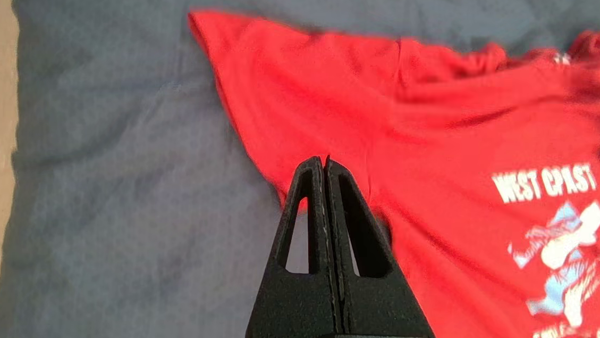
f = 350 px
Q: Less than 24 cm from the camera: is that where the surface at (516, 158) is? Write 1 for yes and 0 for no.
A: 0
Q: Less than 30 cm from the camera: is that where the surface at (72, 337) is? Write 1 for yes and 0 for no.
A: 1
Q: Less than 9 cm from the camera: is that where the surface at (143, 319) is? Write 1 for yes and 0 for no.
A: 0
